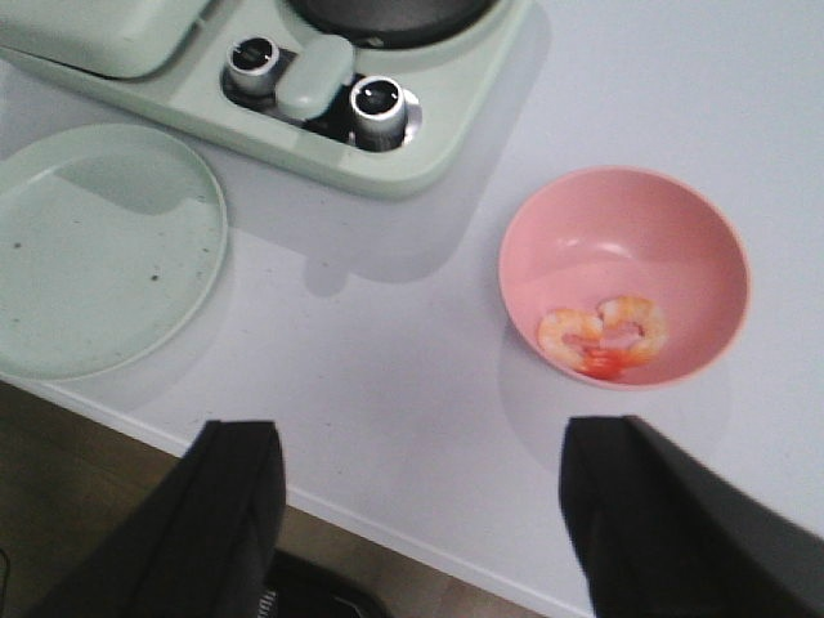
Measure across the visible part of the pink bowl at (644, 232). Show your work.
Real size ≈ 13.3 cm
Edges: (498, 278), (749, 278)
Apparent size = 749 - 498 = 251 px
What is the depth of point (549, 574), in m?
0.347
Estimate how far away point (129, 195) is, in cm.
43.9
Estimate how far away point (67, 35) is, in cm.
37.9
